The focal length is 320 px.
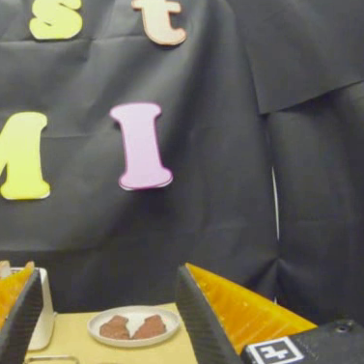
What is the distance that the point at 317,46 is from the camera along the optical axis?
32.95 inches

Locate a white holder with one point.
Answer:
[44, 317]

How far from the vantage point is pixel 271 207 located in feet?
3.48

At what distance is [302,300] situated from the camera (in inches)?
37.37

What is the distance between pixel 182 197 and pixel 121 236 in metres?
0.23

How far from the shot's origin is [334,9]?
2.434 ft

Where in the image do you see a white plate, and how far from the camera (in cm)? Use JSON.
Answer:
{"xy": [132, 325], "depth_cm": 62.7}

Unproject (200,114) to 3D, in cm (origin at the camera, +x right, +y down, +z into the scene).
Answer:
(6.9, -25.7, 105.0)

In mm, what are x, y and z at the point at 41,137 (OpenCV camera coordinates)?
(-422, -150, 868)

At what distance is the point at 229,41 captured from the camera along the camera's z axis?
1.11m

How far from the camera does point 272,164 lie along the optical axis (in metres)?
1.08

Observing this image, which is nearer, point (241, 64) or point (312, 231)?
point (312, 231)

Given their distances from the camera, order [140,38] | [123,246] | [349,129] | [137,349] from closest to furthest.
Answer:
1. [137,349]
2. [349,129]
3. [123,246]
4. [140,38]

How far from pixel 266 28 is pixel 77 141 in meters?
0.83

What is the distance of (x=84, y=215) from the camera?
0.87 meters

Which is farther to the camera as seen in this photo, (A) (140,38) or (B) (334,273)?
(A) (140,38)

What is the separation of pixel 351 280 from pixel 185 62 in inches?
38.58

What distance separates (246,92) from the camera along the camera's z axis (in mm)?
1088

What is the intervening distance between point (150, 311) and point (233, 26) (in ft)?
3.85
